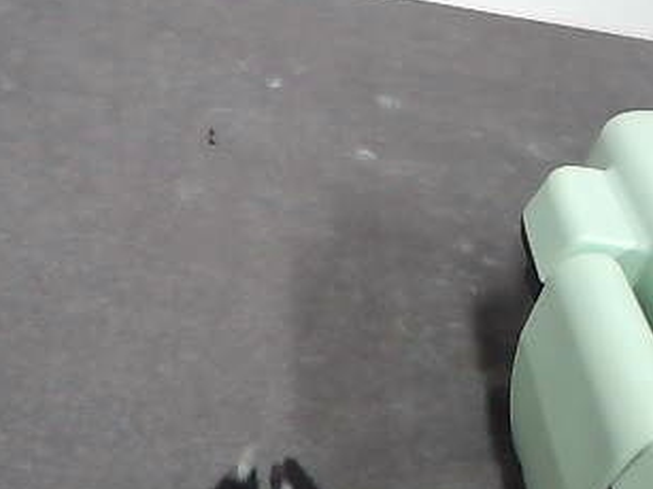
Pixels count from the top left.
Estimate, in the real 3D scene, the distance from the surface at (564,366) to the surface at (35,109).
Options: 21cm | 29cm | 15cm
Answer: 29cm
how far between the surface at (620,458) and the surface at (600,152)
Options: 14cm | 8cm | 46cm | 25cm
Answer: 14cm
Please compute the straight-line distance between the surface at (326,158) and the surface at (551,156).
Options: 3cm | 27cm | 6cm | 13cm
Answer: 13cm
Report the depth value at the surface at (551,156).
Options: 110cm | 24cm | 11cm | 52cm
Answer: 52cm
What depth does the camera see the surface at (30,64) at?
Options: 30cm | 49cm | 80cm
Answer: 49cm
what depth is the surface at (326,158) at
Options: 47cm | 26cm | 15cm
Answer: 47cm
